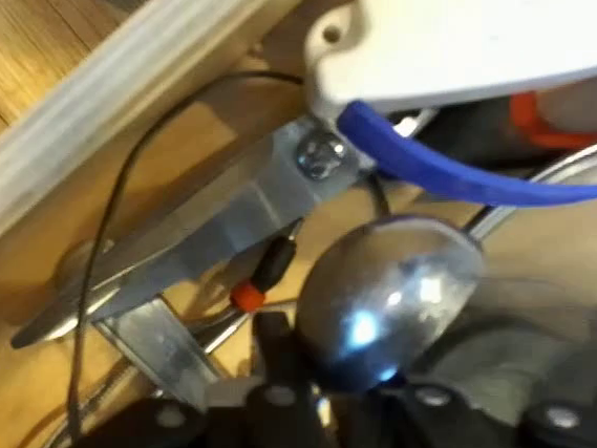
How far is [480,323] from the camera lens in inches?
8.47

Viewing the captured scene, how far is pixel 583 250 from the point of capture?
0.22 metres

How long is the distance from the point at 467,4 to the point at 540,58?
2.1 centimetres

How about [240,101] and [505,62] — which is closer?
[505,62]

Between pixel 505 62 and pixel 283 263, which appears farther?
pixel 283 263

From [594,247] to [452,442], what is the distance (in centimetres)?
12.4

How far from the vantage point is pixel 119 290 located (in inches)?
7.85

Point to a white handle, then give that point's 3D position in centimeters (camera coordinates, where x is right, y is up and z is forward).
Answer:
(531, 21), at (5.0, 4.4, 18.6)

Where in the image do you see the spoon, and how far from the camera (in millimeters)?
(387, 298), 137 millimeters

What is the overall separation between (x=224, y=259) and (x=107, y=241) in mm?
32

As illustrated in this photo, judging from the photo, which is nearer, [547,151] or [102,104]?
[102,104]

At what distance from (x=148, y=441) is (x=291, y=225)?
108mm

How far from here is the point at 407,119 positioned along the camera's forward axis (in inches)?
8.22

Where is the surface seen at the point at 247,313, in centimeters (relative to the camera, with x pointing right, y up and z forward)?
(-1.4, -2.4, 21.1)

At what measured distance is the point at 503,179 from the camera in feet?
0.61

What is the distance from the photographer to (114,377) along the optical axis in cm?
21.0

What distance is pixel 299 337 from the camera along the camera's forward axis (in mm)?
146

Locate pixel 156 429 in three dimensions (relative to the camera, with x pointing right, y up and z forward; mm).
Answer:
(-21, -31, 112)

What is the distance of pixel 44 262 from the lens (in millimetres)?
192
